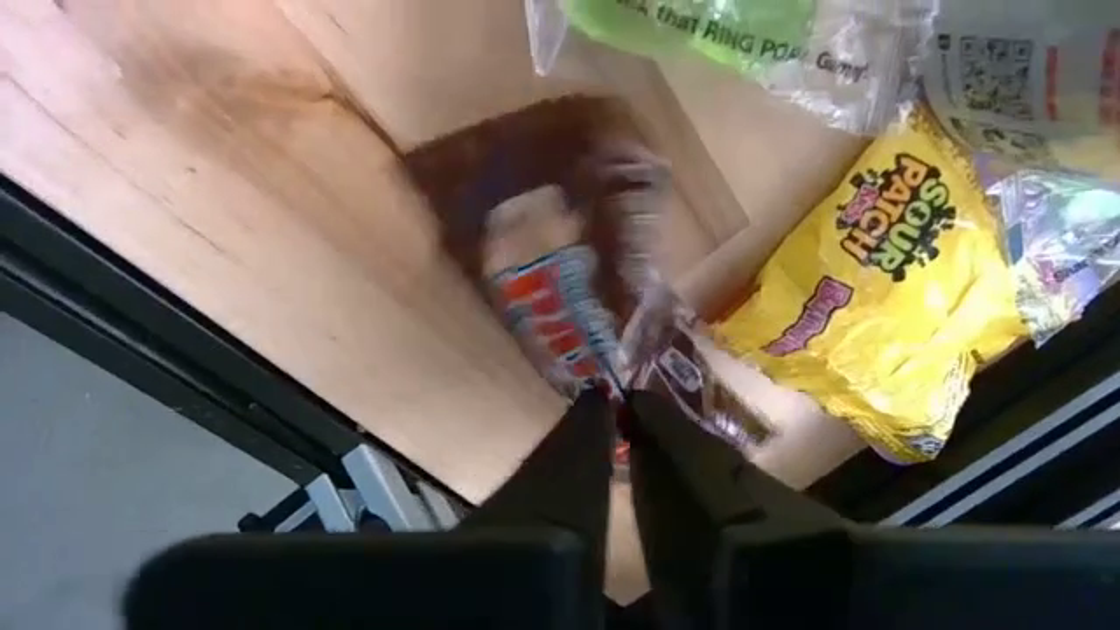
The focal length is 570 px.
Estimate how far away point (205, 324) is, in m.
0.109
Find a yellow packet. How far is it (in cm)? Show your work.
Position in the image: (877, 307)
Edges: (816, 402), (984, 196)
Apparent span = √((984 - 816)² + (402 - 196)²) = 266 px
Actual span ≈ 5.9 cm
Distance = focal length × actual span / apparent span = 570 × 5.9 / 266 = 12.6 cm
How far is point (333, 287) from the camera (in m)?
0.111
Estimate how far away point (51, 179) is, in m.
0.091
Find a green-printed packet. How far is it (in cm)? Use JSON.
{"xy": [735, 32], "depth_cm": 9.2}
